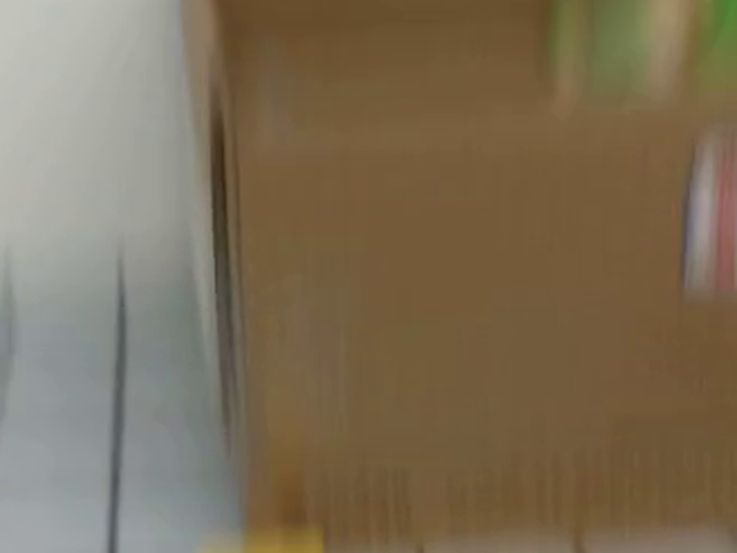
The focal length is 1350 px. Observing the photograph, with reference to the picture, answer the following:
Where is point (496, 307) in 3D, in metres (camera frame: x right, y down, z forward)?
(0.038, 0.009, 0.409)

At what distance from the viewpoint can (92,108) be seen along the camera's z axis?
2.001 feet

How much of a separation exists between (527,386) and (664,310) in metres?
0.05

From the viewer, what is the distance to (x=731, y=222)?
0.41 metres

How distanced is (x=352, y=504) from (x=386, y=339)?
6.3cm

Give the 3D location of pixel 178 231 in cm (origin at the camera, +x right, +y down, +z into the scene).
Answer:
(-9.1, -2.2, 64.3)

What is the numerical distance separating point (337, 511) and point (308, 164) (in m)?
0.12

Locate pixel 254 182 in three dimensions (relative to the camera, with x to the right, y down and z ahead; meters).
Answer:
(-0.032, -0.026, 0.376)

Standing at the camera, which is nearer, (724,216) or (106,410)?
(724,216)

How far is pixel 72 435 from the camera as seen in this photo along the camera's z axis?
515mm

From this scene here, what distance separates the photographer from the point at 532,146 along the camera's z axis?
38.4 cm

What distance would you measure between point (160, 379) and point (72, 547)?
111 mm

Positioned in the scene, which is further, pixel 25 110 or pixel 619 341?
pixel 25 110

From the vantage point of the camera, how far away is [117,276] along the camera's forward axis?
63.9 cm

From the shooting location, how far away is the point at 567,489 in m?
0.45

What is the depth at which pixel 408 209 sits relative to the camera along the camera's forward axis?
38.8 centimetres

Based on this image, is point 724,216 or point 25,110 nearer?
point 724,216

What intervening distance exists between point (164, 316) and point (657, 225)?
0.871 feet

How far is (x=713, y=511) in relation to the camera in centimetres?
45.8

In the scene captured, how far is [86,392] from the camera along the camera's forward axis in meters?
0.54

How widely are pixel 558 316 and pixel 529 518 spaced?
77 millimetres
